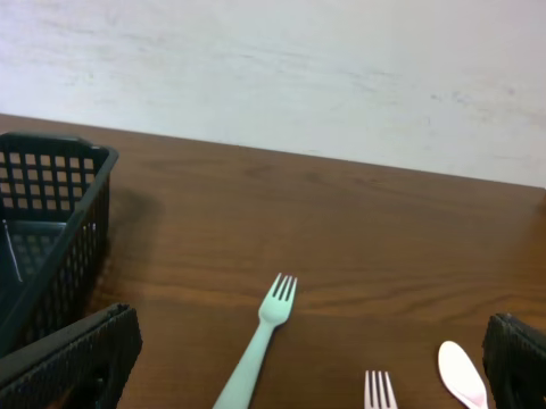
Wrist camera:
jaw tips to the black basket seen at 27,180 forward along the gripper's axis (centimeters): 24
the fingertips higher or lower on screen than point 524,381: higher
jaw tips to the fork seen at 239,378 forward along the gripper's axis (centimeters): 11
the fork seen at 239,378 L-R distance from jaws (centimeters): left: 5
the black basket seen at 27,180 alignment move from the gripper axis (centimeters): left: 26 / down: 5
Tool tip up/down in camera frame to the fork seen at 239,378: down
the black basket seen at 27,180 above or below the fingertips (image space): above
